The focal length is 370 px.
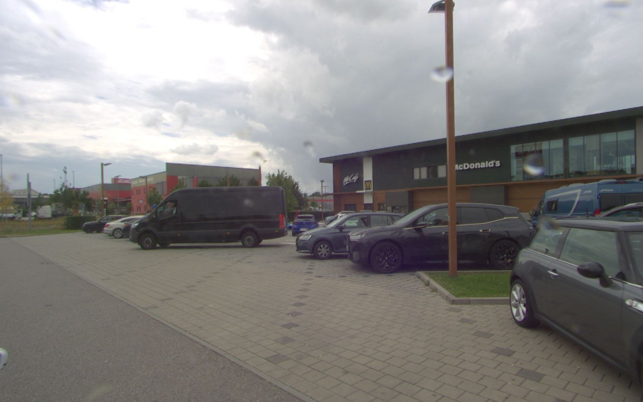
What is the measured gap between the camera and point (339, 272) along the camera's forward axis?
9158mm

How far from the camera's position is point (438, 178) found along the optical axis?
145 ft

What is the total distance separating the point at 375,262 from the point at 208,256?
6.82m

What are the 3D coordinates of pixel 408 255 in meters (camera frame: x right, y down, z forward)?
(2.13, 1.27, 8.90)

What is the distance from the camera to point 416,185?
46.3 meters

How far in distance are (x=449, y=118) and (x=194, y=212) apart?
1201cm

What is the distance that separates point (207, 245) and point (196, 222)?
1756 millimetres

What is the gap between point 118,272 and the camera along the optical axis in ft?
32.3

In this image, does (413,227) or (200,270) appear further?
(200,270)

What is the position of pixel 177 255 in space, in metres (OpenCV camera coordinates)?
(-5.21, 1.89, 13.50)

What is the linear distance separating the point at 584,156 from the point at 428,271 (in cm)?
3322

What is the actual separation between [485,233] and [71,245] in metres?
18.7

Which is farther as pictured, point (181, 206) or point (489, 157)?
point (489, 157)

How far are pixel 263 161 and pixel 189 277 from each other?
78.1 ft

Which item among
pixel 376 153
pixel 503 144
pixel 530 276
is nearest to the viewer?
pixel 530 276

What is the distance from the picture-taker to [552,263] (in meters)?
4.01

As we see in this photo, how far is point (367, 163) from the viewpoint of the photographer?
52.3 meters

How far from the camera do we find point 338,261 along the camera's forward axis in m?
11.1

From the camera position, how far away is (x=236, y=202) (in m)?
16.2

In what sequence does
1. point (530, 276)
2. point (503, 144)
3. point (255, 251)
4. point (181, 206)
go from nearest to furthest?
1. point (530, 276)
2. point (255, 251)
3. point (181, 206)
4. point (503, 144)

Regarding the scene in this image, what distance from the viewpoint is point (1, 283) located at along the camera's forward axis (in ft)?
26.7

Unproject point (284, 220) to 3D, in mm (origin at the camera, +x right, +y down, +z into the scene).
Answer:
(-1643, 843, 16291)

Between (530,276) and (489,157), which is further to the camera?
(489,157)
